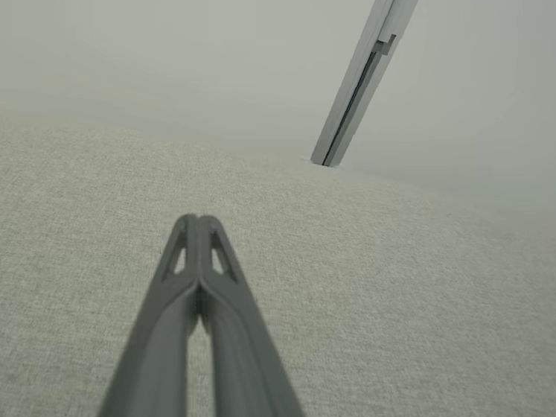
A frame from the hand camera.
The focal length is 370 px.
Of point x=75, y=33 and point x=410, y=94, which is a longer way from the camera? point x=410, y=94
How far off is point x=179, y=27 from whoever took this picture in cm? 60.3 centimeters
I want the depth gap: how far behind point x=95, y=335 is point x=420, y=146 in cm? 62.3 centimeters
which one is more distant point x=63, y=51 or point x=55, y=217 point x=63, y=51
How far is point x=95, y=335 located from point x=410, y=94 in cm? 70.9 centimeters
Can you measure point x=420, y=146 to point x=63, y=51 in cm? 71.7 centimeters
